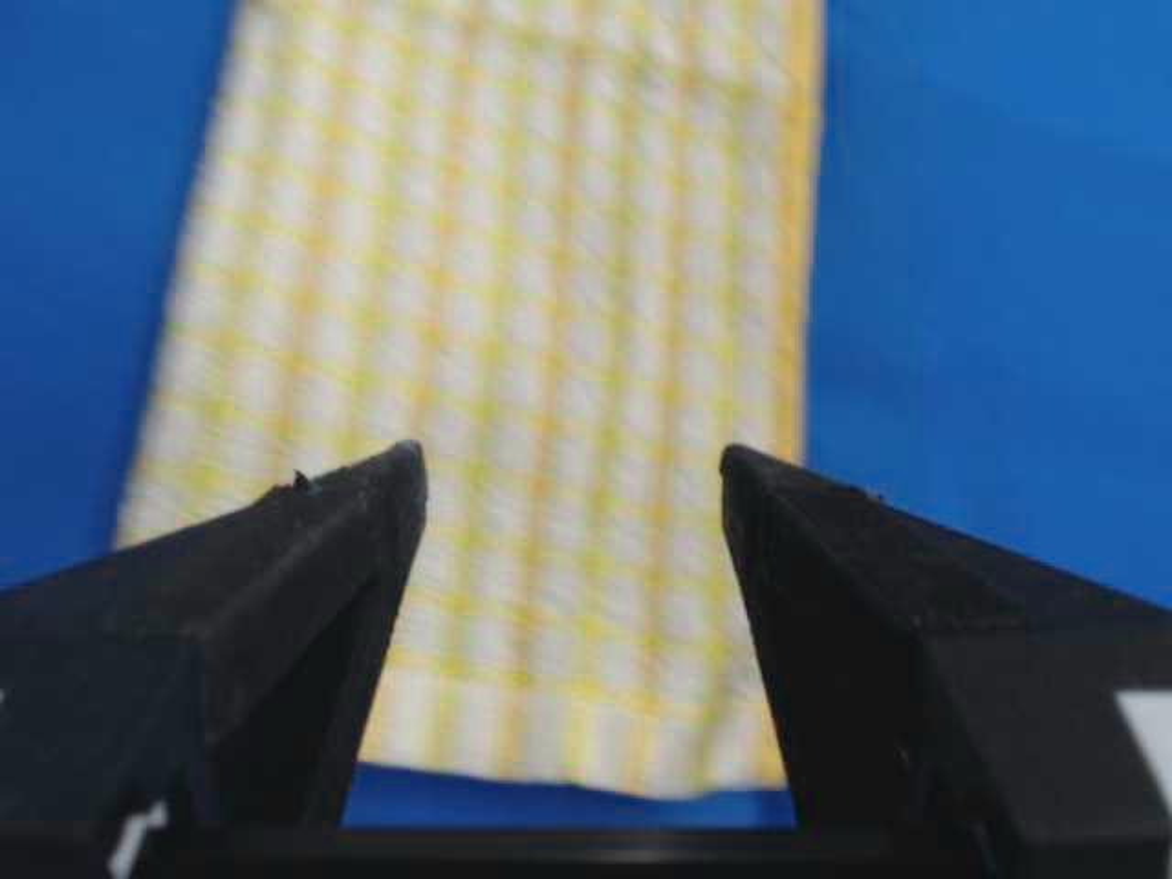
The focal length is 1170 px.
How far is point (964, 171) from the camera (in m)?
0.30
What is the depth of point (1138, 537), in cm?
27.9
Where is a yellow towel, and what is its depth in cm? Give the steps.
Pixel: (499, 233)
Opposite edges: (160, 364), (801, 401)
Apparent size = √((801 - 160)² + (401 - 364)²) = 642 px
Actual size ≈ 13.8 cm
Distance = focal length · actual size / apparent size = 1170 · 13.8 / 642 = 25.1 cm
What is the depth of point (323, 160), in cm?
25.4
